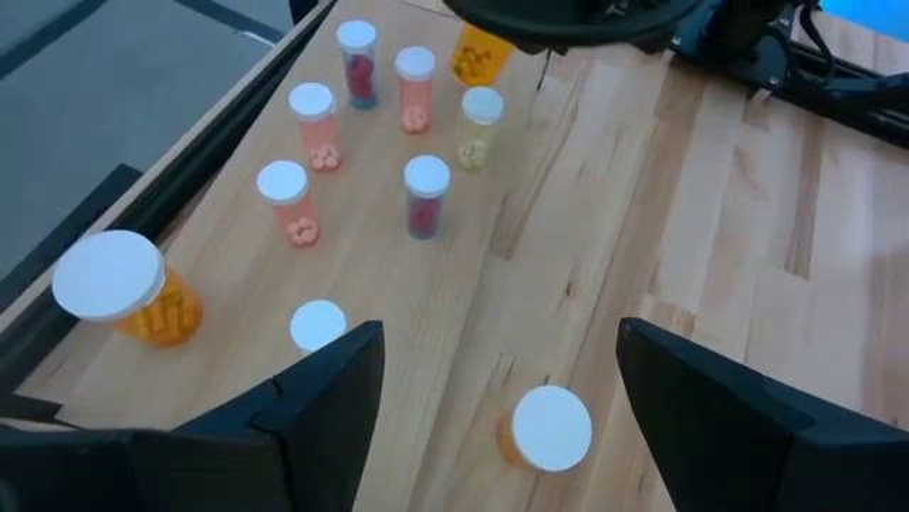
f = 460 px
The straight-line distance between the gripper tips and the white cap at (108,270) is 208 millimeters.
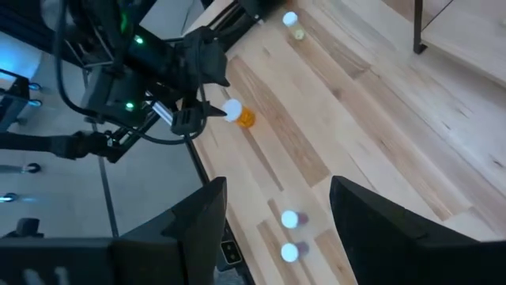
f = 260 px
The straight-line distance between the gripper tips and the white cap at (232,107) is 417 millimeters.
